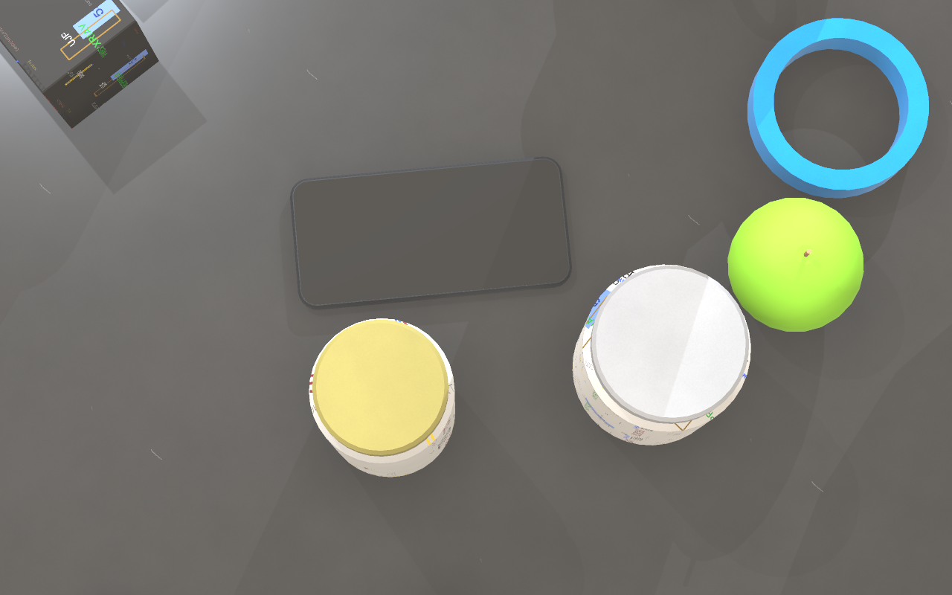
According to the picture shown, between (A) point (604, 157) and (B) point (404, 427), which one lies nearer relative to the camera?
(B) point (404, 427)

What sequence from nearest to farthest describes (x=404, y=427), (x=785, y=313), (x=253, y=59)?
(x=404, y=427) < (x=785, y=313) < (x=253, y=59)

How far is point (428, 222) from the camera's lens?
114.9cm

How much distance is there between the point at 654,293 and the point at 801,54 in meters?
0.217

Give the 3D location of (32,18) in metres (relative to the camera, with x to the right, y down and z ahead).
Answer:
(-0.236, -0.149, 1.086)

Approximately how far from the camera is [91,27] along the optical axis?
1085 mm

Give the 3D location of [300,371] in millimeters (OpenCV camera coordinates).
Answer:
(-98, 42, 1144)

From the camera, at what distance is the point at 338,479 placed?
113.6cm

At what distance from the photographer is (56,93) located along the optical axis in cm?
109.6

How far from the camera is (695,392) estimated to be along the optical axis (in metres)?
1.021

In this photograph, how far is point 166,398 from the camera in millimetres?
1142

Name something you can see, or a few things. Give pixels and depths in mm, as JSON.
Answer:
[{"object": "phone", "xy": [430, 233], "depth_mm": 1148}, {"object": "jar", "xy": [660, 355], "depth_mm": 1024}]

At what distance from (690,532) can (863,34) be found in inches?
11.67

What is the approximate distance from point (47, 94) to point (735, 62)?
1.273ft

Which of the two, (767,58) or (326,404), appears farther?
(767,58)

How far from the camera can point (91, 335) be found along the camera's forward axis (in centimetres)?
114.6

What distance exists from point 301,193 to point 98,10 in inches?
6.05

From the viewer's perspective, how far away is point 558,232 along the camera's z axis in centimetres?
114.9
